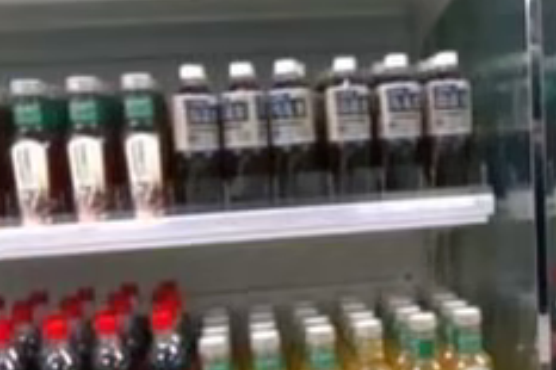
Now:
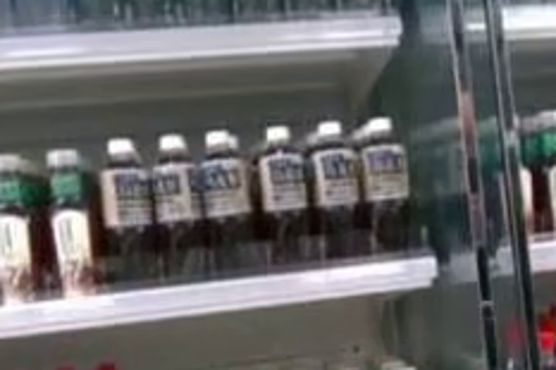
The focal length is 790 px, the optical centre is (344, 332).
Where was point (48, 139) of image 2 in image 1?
[123, 58]
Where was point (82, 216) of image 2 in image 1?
[153, 139]
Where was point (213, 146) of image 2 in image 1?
[281, 75]
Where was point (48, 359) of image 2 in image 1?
[116, 273]
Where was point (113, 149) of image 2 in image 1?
[184, 74]
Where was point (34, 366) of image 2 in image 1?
[102, 279]
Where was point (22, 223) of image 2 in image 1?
[97, 144]
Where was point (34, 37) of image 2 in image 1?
out of view
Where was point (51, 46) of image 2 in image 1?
out of view
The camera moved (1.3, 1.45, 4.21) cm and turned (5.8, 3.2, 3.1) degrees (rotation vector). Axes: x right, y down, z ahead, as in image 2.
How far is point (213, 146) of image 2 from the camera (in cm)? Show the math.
In image 1: (281, 75)
Lens distortion: small
With the camera's turn undone = (281, 75) rotated by (-5.8, -3.2, -3.1) degrees = (227, 164)
Disparity in y = 164 − 146 = 18 px
Pixels from centre = 164 − 332 = -168 px
Depth = (focal length × move down − pixels from centre × move ahead) / disparity = (790 × 1.45 − (-168) × 4.21) / 18 = (1145.5 − (-707.28)) / 18 = 1852.78 / 18 = 102.9 cm
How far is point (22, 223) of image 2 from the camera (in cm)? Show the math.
In image 1: (97, 144)
Lens distortion: small
With the camera's turn undone = (97, 144) rotated by (-5.8, -3.2, -3.1) degrees = (45, 239)
Disparity in x = 45 − 22 = 23 px
Pixels from centre = 45 − 344 = -299 px
Depth = (focal length × move right − pixels from centre × move ahead) / disparity = (790 × 1.3 − (-299) × 4.21) / 23 = (1027 − (-1258.79)) / 23 = 2285.79 / 23 = 99.4 cm
